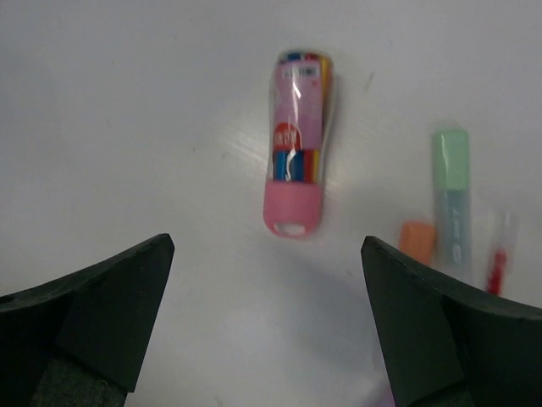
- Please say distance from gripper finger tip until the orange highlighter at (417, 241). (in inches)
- roughly 5.7 in
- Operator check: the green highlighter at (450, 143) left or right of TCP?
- right
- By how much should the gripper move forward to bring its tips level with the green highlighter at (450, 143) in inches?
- roughly 4.4 in
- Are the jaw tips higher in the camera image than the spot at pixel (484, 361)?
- yes
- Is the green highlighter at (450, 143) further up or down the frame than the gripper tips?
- up
